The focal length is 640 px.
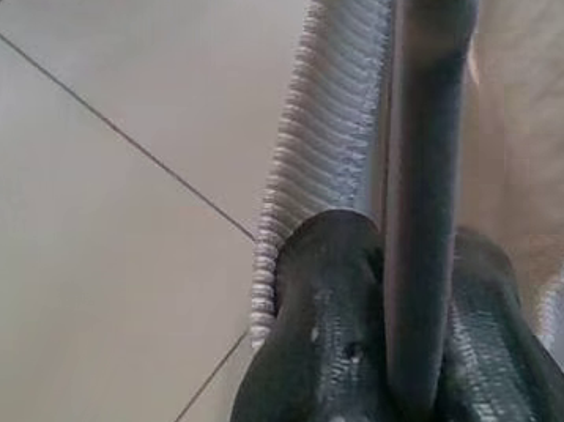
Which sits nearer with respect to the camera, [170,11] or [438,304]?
[438,304]

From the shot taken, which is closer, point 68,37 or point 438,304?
point 438,304

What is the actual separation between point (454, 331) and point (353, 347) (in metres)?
0.010

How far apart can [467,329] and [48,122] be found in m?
0.892

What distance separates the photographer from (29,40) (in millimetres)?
903

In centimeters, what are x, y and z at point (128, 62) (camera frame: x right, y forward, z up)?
(-20.6, 87.6, 20.1)

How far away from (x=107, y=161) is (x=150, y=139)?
6.3 centimetres

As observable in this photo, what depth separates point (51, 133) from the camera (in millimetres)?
877

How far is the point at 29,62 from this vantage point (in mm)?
898

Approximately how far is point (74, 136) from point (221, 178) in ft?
0.689

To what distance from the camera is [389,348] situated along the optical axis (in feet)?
0.198

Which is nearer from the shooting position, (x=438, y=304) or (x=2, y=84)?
(x=438, y=304)

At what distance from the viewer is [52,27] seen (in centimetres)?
90.1

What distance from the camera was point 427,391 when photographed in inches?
2.39

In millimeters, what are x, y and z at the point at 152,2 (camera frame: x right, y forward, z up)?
(-177, 884, 286)

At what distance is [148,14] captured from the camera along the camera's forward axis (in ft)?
2.893

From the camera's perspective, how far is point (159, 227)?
834 mm
